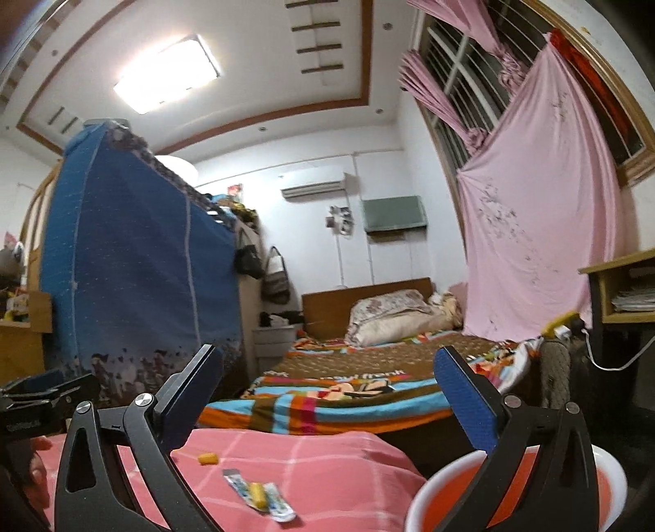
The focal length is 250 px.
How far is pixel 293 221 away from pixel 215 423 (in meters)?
2.584

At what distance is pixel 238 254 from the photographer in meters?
2.108

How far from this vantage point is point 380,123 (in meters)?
3.043

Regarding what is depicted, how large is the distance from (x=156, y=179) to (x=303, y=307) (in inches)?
77.37

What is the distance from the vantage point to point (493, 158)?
1188 millimetres

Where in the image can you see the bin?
(422, 503)

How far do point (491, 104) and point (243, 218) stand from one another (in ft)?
8.606

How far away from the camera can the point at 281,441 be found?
329mm

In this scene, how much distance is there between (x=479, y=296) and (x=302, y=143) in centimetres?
288.1

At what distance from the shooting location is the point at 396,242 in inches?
110.33

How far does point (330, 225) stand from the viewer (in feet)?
9.531

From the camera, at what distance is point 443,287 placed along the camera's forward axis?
7.930 ft

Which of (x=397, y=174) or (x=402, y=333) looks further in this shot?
(x=397, y=174)

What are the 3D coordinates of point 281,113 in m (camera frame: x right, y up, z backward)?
(-0.574, 2.089, -2.785)

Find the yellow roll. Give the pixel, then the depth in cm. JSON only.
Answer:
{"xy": [208, 458], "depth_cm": 25.4}

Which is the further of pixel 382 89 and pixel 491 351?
pixel 382 89

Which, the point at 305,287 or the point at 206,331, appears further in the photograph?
the point at 305,287

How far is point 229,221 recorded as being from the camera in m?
2.073

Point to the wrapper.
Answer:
(262,497)

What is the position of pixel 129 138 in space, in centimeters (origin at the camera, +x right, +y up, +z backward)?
(-95.4, 66.1, -81.5)
